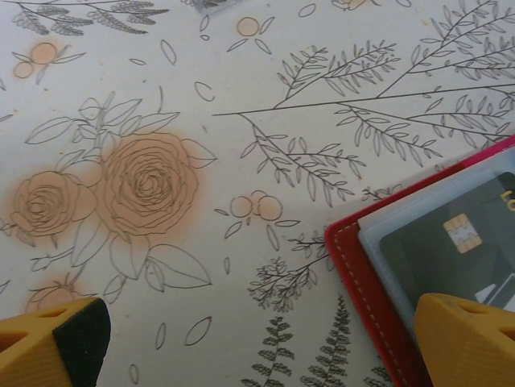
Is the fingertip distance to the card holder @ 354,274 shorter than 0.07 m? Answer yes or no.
yes
